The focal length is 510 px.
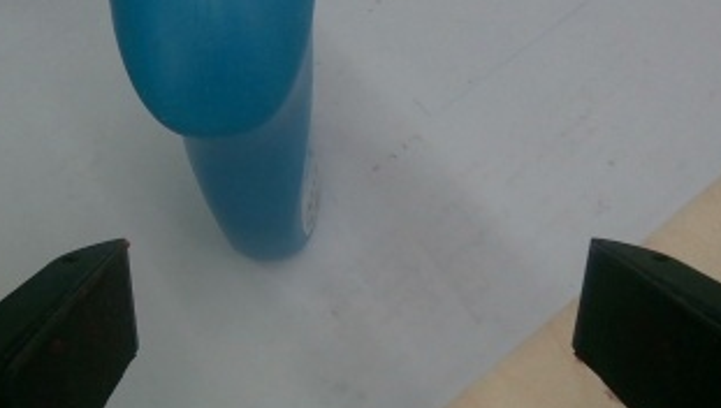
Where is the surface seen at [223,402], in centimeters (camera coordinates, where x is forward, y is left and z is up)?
(27.6, 7.8, -11.3)

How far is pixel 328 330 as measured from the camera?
284mm

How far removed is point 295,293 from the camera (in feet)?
0.952

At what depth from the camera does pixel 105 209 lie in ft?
0.992

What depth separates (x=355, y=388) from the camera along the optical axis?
277 millimetres

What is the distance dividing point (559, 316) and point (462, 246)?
0.064 meters

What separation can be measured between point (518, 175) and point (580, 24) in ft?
0.368

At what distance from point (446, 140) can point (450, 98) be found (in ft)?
0.093

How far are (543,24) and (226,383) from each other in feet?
0.978

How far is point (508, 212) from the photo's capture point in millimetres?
304

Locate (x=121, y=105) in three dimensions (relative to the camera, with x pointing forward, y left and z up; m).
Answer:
(0.321, 0.157, 0.065)

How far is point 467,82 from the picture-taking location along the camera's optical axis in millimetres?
329

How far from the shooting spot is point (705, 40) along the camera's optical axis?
33.9 centimetres

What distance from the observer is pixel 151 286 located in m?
0.295

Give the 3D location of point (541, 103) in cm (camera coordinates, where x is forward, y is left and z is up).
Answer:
(32.6, -11.0, 6.1)

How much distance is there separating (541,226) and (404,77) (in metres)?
0.123

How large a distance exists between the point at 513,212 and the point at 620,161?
0.235ft

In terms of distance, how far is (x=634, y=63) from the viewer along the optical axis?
0.334 meters
